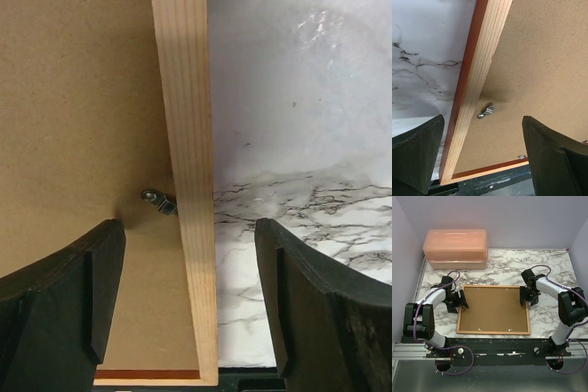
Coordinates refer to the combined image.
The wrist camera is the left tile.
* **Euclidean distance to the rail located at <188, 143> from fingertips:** 44 millimetres
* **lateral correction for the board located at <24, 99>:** Left
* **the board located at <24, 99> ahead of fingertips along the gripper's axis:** 20 millimetres
